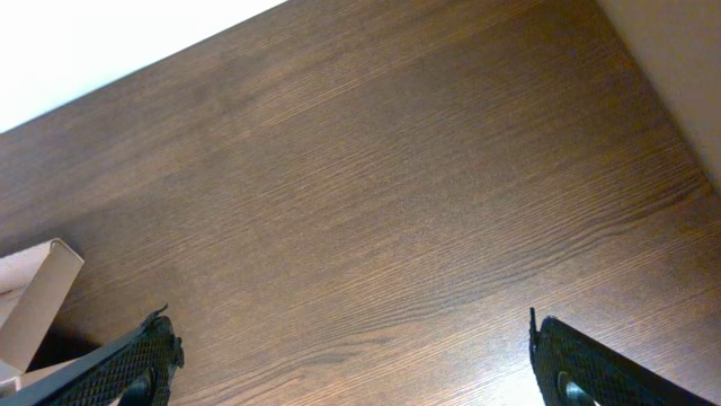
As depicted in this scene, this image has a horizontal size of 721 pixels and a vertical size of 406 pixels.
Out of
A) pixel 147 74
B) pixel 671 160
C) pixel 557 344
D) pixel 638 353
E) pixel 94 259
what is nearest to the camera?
pixel 557 344

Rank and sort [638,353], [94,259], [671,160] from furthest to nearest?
1. [94,259]
2. [671,160]
3. [638,353]

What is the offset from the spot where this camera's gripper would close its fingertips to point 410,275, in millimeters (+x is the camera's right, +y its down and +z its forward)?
(57, 44, 295)

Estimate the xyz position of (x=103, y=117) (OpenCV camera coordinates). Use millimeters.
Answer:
(-321, -106, 458)

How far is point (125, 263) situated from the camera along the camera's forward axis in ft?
1.383

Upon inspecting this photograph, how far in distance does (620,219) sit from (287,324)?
0.368 metres

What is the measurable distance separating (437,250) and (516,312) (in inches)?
3.96

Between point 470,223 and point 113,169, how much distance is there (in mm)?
428

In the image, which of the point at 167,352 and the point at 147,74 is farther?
the point at 147,74

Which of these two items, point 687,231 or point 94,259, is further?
point 94,259

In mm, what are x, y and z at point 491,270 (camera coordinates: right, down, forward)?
(141, 72, 383)

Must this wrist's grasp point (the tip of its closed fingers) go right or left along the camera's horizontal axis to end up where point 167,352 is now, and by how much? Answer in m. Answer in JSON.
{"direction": "left", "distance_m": 0.047}

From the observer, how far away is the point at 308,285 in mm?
398

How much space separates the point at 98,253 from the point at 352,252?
301 millimetres

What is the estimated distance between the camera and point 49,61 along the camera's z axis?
15.91 inches

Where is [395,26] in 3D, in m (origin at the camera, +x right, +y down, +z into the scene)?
(0.047, -0.212, 0.442)

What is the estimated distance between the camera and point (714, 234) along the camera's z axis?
0.369 metres

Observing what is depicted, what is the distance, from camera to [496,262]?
1.259 ft

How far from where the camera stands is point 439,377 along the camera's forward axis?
0.370m

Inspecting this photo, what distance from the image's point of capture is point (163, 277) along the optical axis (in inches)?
16.31

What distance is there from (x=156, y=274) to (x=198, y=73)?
0.249 meters

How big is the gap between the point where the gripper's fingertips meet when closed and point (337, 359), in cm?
31.6

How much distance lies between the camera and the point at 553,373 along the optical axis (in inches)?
3.39

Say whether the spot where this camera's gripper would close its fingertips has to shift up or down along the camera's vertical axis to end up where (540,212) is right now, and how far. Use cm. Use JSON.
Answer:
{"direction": "up", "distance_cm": 2.3}

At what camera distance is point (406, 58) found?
17.06 inches

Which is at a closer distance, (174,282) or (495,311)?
(495,311)

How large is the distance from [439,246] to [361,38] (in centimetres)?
26.5
